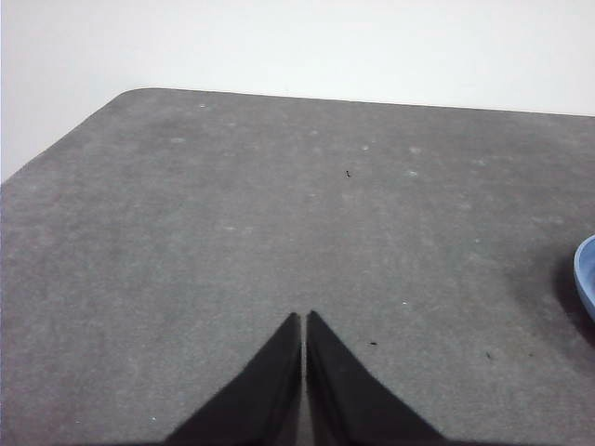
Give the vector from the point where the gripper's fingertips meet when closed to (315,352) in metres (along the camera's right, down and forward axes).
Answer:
(0.002, 0.000, -0.027)

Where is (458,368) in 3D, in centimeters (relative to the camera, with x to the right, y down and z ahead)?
(9.4, 8.8, 25.9)

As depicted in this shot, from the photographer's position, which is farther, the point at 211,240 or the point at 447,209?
the point at 447,209

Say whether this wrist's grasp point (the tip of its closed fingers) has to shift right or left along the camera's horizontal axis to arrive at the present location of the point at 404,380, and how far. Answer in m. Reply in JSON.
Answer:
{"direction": "right", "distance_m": 0.058}

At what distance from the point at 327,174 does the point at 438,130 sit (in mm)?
232

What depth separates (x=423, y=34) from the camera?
644mm

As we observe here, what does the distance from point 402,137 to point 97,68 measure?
1.617ft

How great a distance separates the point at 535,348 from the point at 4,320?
1.117ft

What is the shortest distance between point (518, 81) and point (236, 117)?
0.45 metres

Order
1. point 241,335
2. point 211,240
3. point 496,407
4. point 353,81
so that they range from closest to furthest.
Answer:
point 496,407, point 241,335, point 211,240, point 353,81

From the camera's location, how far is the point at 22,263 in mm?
314

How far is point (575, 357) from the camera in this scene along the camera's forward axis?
27.2 centimetres

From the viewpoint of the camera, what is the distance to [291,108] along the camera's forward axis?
657 mm

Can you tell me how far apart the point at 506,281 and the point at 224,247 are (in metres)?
0.23

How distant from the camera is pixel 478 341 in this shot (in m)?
0.28

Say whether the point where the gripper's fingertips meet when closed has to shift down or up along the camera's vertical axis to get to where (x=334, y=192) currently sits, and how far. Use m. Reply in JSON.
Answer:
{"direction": "up", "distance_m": 0.062}

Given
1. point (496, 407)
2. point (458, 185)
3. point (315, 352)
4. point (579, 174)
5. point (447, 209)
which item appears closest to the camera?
point (315, 352)

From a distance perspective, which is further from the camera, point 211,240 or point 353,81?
point 353,81

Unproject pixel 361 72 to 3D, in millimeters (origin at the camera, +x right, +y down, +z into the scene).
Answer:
(90, -241, 675)

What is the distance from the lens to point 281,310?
290 millimetres

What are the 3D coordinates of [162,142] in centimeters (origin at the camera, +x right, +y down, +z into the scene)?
(-17.3, -9.9, 51.5)

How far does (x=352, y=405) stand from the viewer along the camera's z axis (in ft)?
0.25

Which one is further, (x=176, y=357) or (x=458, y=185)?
(x=458, y=185)

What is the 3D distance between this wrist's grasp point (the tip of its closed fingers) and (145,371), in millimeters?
161

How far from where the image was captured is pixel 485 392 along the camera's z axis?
0.805 ft

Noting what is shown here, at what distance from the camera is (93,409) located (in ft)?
0.73

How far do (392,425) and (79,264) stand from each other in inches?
12.10
